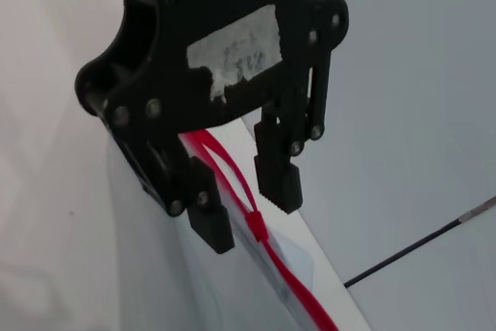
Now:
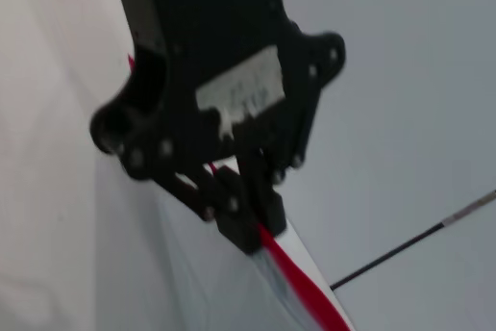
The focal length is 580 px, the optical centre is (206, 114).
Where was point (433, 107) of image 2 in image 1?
[450, 99]
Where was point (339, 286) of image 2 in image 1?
[354, 283]
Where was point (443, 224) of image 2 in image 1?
[460, 221]
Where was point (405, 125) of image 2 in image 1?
[421, 118]
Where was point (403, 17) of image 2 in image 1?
[419, 6]
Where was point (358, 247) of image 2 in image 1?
[372, 244]
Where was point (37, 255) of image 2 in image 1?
[40, 245]
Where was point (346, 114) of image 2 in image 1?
[360, 106]
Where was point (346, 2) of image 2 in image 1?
out of view
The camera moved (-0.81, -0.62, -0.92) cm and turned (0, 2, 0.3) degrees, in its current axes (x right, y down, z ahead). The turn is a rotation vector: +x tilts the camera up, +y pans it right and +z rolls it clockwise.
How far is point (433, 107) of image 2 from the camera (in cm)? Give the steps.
Same point in image 1: (450, 99)
Lens distortion: small
With the camera's turn undone = (450, 99) rotated by (0, -2, -0.3) degrees = (426, 98)
Disparity in y = 98 - 107 = -9 px, too small to triangulate
Depth by eye ≈ 42.0 cm
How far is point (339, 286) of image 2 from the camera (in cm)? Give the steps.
Same point in image 1: (354, 283)
Lens distortion: small
With the camera's turn undone = (354, 283) rotated by (0, -2, -0.3) degrees = (333, 281)
Disparity in x = 333 - 339 = -6 px, too small to triangulate
Depth by eye ≈ 48.6 cm
